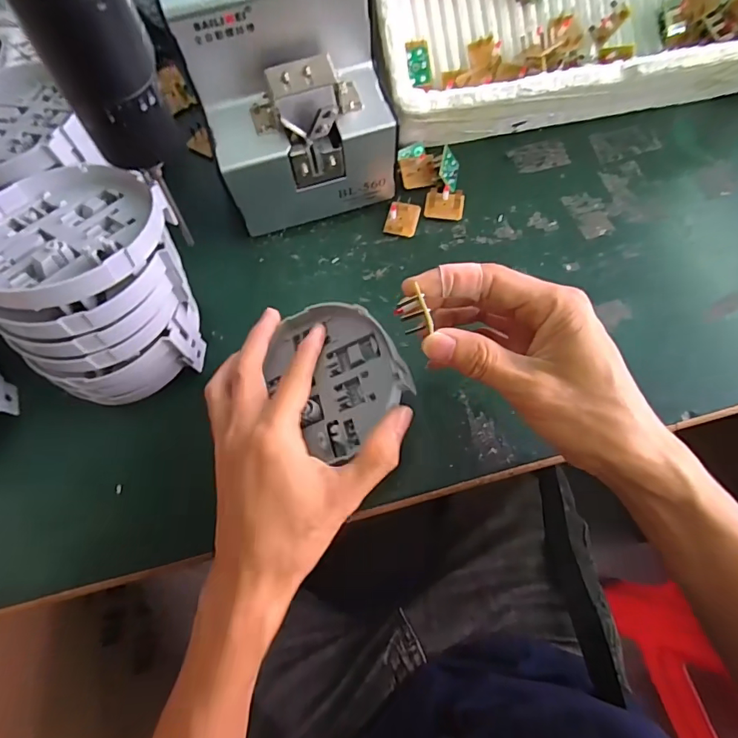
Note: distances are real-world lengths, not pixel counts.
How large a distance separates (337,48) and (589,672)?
53.3cm

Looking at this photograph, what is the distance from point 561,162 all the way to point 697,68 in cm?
10.3

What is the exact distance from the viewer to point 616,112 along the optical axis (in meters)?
0.397

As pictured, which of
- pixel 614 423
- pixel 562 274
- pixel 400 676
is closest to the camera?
pixel 614 423

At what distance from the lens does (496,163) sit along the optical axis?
0.395m

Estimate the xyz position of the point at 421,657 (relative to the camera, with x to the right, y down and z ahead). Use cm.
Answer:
(5.0, 27.4, 44.1)

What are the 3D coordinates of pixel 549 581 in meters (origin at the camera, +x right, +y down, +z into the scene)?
(0.181, 0.213, 0.466)

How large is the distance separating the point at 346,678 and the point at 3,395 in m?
0.378

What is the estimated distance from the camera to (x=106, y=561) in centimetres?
37.2

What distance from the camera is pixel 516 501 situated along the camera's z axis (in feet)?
1.674

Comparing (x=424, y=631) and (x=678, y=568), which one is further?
(x=424, y=631)

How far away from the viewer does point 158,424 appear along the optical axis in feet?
1.310

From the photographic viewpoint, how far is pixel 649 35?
384 mm

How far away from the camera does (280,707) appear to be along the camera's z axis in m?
0.434

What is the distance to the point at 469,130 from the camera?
37.4 cm

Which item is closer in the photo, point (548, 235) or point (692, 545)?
point (692, 545)

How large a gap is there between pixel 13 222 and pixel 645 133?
0.471m

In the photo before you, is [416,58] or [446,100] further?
[416,58]

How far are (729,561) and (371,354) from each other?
0.723ft

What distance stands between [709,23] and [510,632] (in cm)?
54.7

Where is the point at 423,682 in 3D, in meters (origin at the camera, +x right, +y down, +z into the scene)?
(0.050, 0.285, 0.423)

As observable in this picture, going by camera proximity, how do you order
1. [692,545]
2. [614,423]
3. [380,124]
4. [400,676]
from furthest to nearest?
1. [400,676]
2. [380,124]
3. [692,545]
4. [614,423]

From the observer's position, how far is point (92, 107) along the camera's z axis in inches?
6.76
